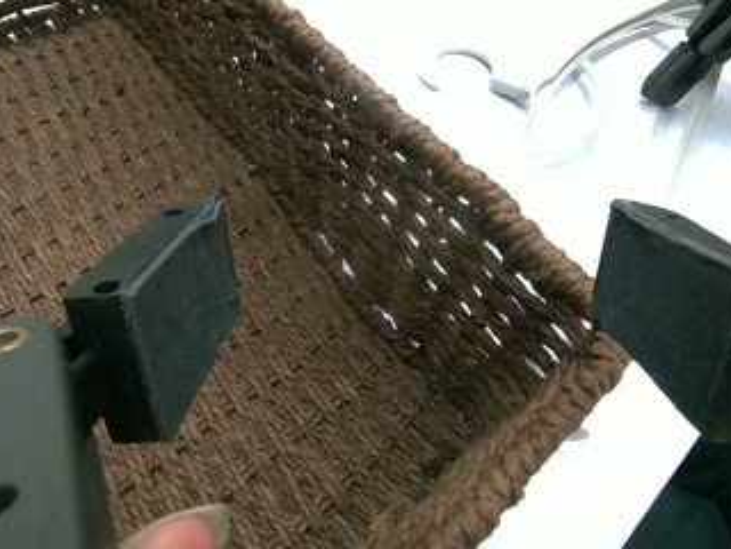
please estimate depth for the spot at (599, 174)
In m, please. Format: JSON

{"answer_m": 0.311}

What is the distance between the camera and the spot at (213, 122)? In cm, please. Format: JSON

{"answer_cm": 29.7}

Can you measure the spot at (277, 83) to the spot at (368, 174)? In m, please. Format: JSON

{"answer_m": 0.058}

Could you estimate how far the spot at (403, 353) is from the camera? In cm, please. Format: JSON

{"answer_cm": 22.9}

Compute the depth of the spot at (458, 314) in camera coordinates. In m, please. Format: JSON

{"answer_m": 0.176}

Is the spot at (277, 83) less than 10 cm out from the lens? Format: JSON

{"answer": false}

